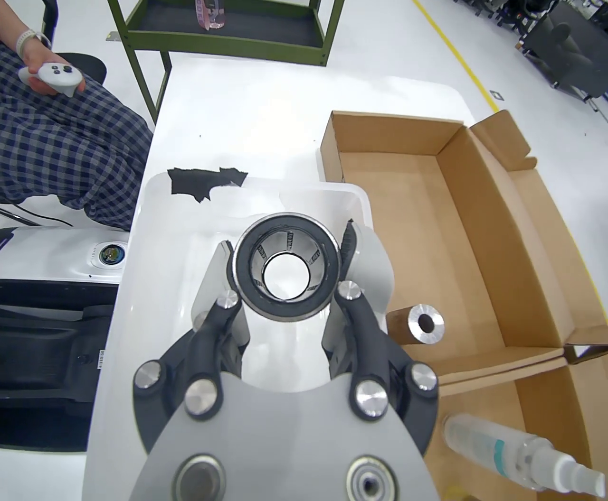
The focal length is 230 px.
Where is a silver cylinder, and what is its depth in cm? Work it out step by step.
Pixel: (419, 324)
Edges: (415, 305), (415, 344)
Apparent size = 344 - 305 = 39 px
True size ≈ 3.6 cm
Depth = focal length · true size / apparent size = 230 · 3.6 / 39 = 21.2 cm
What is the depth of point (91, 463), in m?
0.12
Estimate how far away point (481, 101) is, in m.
1.64
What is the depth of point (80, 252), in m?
0.46
